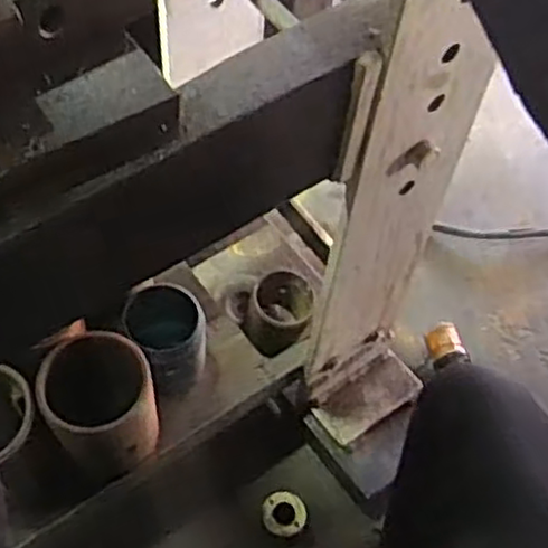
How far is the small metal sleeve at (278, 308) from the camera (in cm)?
100.7
